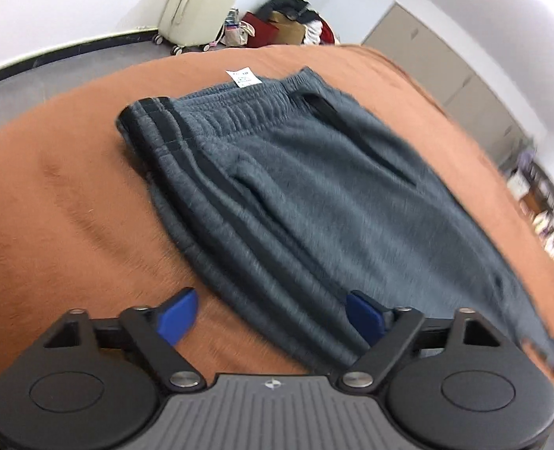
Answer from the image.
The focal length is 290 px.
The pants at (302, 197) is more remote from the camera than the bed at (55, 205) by 9.4 cm.
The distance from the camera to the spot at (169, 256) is 15.8 cm.
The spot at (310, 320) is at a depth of 17.1 cm.
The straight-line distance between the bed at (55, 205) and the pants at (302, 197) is 17.4 cm.
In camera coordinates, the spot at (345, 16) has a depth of 304.7 cm.
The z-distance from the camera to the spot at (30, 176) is 13.2 cm.
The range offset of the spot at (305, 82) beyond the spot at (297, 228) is 11.5 cm.
